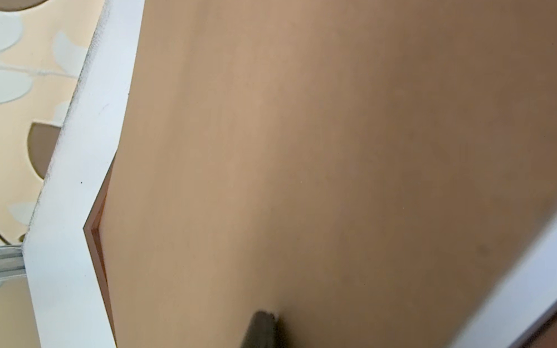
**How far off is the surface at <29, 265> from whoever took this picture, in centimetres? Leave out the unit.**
60.8

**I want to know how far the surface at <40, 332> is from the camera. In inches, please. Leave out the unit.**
21.8

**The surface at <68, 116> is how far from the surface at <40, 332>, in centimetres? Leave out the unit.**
27.0

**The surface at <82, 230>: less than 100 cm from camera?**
Yep

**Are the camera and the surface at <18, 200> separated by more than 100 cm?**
Nope

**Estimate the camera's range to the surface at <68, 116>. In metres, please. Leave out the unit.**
0.535

